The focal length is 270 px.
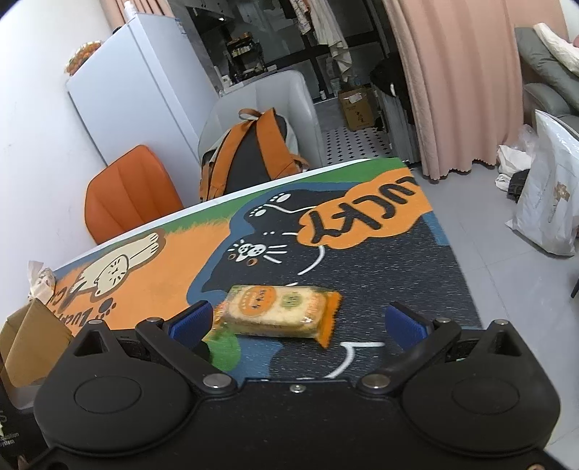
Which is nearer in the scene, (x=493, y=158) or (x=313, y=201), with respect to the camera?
(x=313, y=201)

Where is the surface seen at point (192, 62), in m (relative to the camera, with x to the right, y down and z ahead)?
(-0.515, -0.874, 1.067)

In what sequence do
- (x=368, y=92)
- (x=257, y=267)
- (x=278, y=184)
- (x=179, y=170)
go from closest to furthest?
(x=257, y=267) < (x=278, y=184) < (x=179, y=170) < (x=368, y=92)

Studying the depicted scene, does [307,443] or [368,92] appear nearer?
[307,443]

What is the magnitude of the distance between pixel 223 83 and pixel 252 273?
178.5 centimetres

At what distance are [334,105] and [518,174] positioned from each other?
2.046m

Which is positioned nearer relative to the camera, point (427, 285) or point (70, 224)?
point (427, 285)

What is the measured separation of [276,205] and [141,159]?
911mm

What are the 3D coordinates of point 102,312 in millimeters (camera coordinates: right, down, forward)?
(-299, 114, 328)

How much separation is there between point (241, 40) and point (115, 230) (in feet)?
8.218

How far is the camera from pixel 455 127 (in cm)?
124.5

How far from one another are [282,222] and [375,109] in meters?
2.585

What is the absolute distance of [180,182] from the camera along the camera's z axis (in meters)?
1.124

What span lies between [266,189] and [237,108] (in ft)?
1.797

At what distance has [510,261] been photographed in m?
0.875

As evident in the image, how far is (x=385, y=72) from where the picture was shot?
1.294 m

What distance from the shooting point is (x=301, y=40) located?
2.452 metres

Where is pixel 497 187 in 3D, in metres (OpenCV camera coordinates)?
(1.150, -0.291, 1.215)

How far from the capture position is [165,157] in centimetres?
105.4

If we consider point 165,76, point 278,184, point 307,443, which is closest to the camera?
point 307,443

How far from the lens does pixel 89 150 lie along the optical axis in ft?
3.261

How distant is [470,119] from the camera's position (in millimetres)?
1203

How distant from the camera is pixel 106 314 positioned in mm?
318
